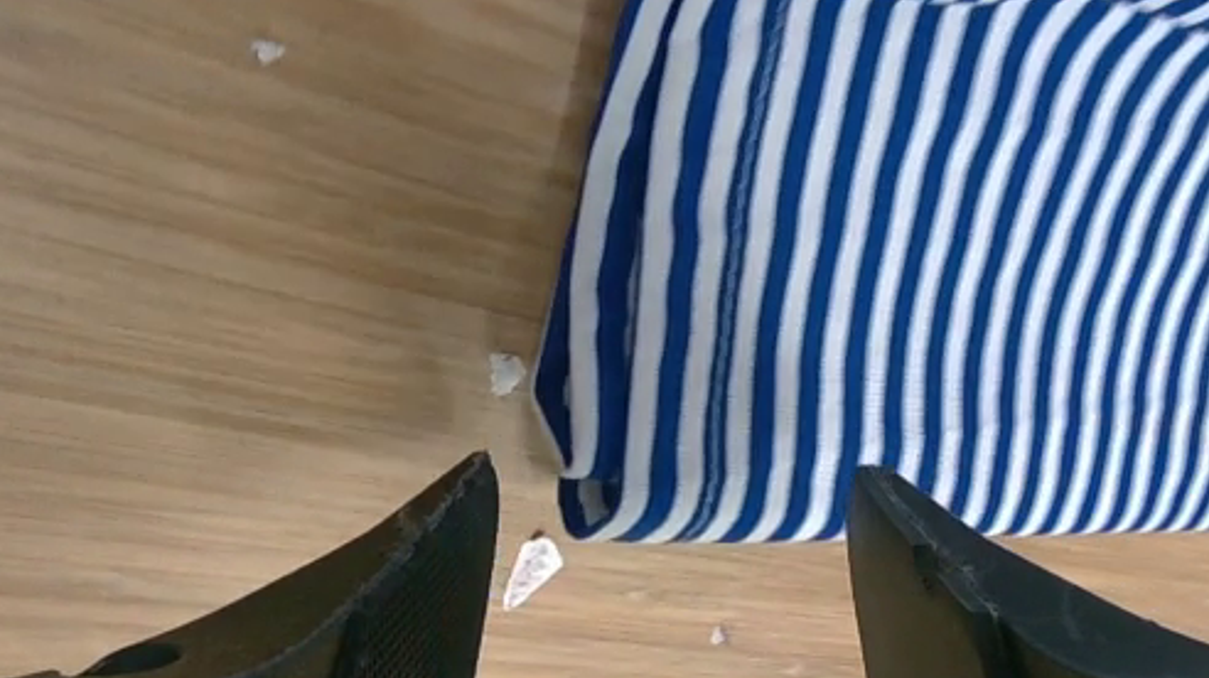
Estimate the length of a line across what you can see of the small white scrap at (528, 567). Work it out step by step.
True size ≈ 1.2 cm
Edge pixels: (505, 589), (554, 545)
Apparent size = √((554 − 505)² + (589 − 545)²) = 66 px
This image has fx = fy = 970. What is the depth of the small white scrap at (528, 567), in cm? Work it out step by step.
Distance from the camera = focal length × true size / apparent size = 970 × 1.2 / 66 = 17.6 cm
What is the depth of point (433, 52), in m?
0.135
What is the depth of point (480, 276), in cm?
15.1
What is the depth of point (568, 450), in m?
0.163
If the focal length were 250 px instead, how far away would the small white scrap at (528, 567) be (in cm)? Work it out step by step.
Distance from the camera = focal length × true size / apparent size = 250 × 1.2 / 66 = 4.5 cm
